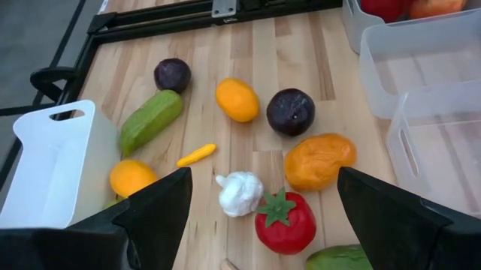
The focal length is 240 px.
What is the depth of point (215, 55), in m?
0.474
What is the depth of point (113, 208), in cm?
7.0
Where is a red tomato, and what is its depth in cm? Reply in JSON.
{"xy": [285, 223], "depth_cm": 25.1}
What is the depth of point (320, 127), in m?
0.363
